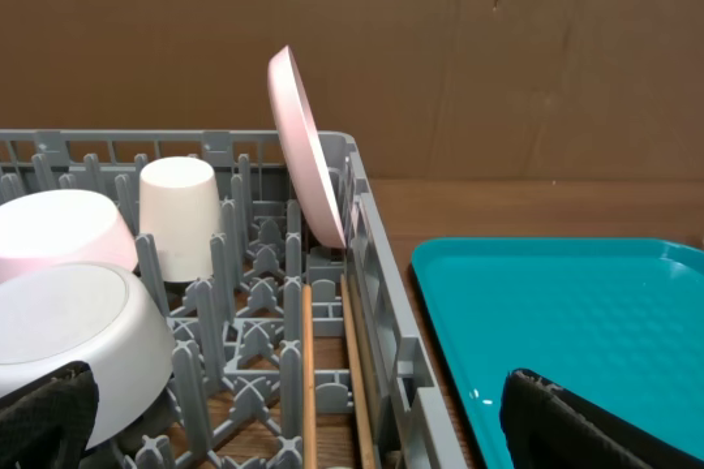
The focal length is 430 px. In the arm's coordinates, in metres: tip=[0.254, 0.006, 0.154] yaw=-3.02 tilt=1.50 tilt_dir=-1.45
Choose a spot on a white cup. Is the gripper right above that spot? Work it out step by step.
White cup: at (179, 189)
Spot straight below the gripper: below the picture
Error right in the picture ≈ -0.088 m
Error up in the picture ≈ 0.222 m
Picture right, in the arm's axes = (cos(yaw), sin(yaw)) = (cos(-3.02), sin(-3.02)) = (-0.993, -0.121)
Picture up, in the arm's axes = (-sin(yaw), cos(yaw)) = (0.121, -0.993)
Move = error right · picture right + error up · picture up = -0.088 · (-0.993, -0.121) + 0.222 · (0.121, -0.993) = (0.114, -0.210) m
Goal = tip + move = (0.254, 0.006) + (0.114, -0.210) = (0.368, -0.204) m
Length of the move = √(0.114² + (-0.210)²) = 0.239 m
Lined up (within 0.02 m)? 0.239 ≥ 0.02, so no
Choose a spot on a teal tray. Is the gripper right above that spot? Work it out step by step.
Teal tray: at (588, 310)
Spot straight below the gripper: below the picture
Error right in the picture ≈ 0.253 m
Error up in the picture ≈ 0.216 m
Picture right, in the arm's axes = (cos(yaw), sin(yaw)) = (cos(-3.02), sin(-3.02)) = (-0.993, -0.121)
Picture up, in the arm's axes = (-sin(yaw), cos(yaw)) = (0.121, -0.993)
Move = error right · picture right + error up · picture up = 0.253 · (-0.993, -0.121) + 0.216 · (0.121, -0.993) = (-0.225, -0.245) m
Goal = tip + move = (0.254, 0.006) + (-0.225, -0.245) = (0.029, -0.239) m
Length of the move = √((-0.225)² + (-0.245)²) = 0.333 m
Lined up (within 0.02 m)? 0.333 ≥ 0.02, so no
